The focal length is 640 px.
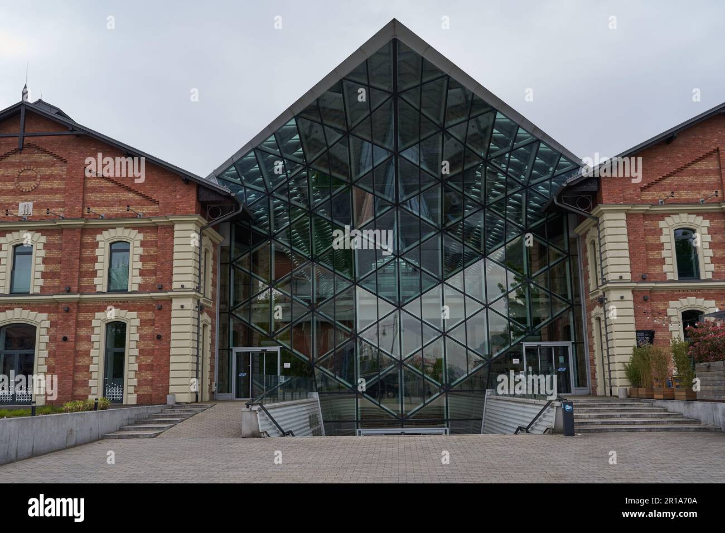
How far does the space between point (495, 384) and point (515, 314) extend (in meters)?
2.89

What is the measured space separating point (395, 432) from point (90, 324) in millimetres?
11298

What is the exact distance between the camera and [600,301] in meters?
21.8

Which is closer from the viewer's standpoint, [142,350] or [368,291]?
[142,350]

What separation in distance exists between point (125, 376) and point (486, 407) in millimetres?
12473

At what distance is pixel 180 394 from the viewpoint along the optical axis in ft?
67.3

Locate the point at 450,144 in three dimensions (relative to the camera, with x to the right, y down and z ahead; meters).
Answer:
(3.17, -4.40, 23.12)

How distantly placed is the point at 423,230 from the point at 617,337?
27.1 feet

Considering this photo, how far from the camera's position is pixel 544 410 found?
53.0 ft

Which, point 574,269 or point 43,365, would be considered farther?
point 574,269

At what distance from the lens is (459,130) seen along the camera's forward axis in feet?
73.3

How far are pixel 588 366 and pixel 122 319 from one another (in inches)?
665

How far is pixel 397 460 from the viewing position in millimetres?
10875

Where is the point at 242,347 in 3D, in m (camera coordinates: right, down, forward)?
(-4.73, 3.19, 25.33)

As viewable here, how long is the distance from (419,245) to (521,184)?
4464 mm

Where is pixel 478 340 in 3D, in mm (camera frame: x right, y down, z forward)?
(4445, 2825, 24469)

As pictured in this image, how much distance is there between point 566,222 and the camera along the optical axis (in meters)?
25.2

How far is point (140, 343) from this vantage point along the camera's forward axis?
829 inches

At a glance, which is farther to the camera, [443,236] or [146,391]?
[443,236]

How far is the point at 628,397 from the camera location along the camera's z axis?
19.7m

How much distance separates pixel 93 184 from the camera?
22.0 metres
